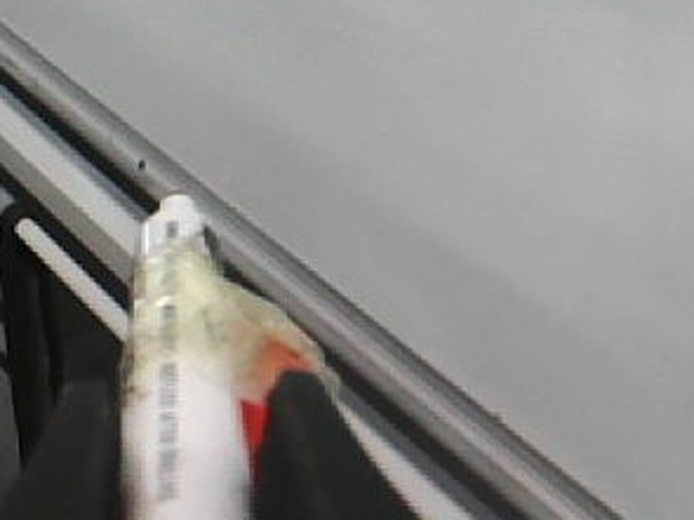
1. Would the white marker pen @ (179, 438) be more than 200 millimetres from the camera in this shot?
no
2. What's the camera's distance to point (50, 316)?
roughly 559 millimetres
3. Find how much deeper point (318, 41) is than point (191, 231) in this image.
roughly 152 millimetres
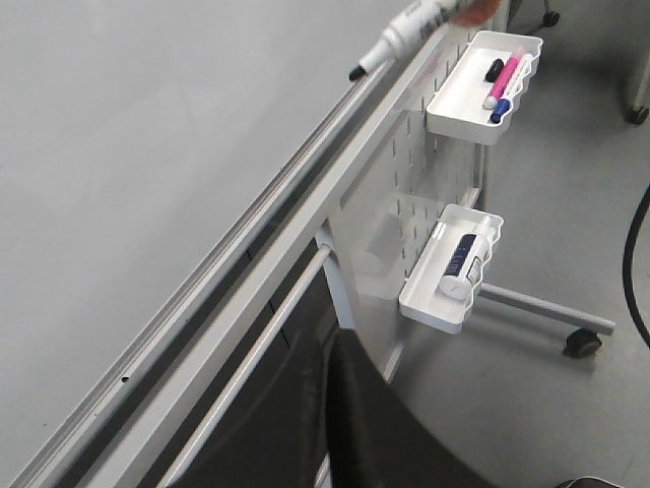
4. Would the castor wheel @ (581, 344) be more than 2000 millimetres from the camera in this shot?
no
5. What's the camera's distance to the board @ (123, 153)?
roughly 211 millimetres
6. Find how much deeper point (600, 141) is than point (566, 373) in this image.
roughly 449 millimetres
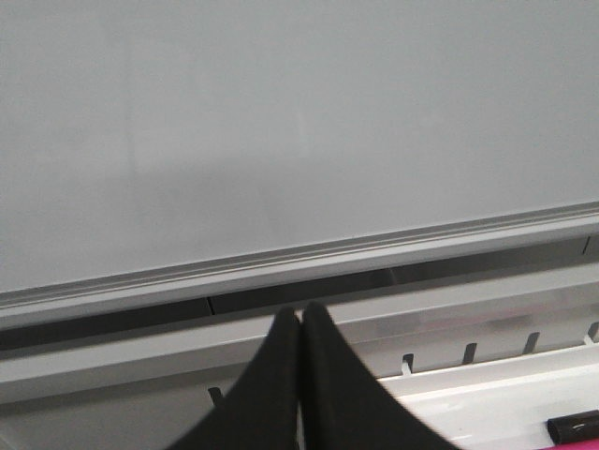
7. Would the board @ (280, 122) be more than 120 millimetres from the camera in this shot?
yes
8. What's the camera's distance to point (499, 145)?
roughly 233 millimetres
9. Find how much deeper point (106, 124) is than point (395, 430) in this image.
roughly 123 millimetres
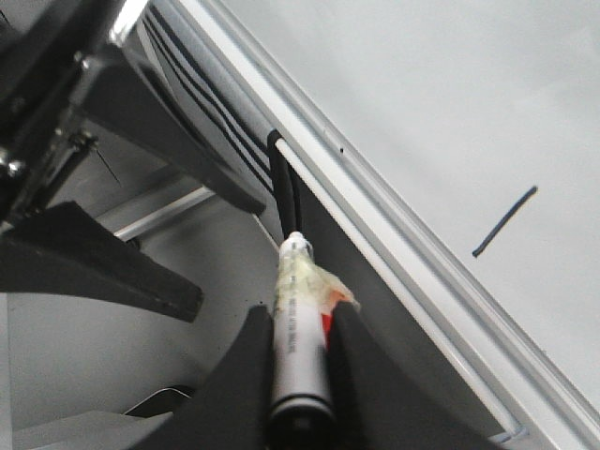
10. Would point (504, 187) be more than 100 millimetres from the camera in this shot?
yes
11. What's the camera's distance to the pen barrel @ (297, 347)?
roughly 96 millimetres
